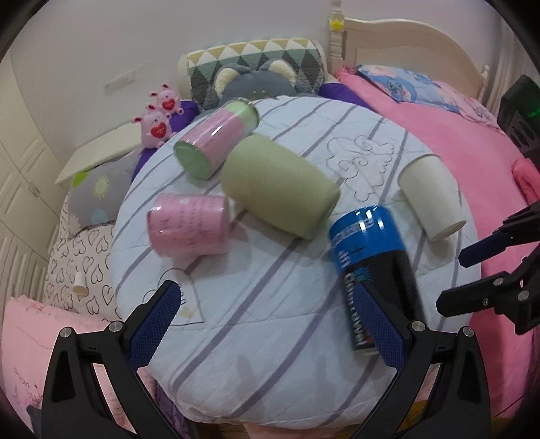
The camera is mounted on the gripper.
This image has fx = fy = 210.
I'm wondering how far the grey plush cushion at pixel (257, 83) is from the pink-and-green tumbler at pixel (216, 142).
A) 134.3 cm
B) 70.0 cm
B)
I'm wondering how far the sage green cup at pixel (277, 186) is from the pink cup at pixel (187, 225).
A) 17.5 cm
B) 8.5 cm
B)
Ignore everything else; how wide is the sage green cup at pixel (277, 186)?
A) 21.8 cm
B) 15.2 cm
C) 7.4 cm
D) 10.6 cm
C)
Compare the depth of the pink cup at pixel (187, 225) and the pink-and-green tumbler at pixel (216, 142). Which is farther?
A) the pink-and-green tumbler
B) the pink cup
A)
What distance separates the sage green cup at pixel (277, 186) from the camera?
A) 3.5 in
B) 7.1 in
B)
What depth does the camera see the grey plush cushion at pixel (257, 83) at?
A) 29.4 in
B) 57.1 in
A)
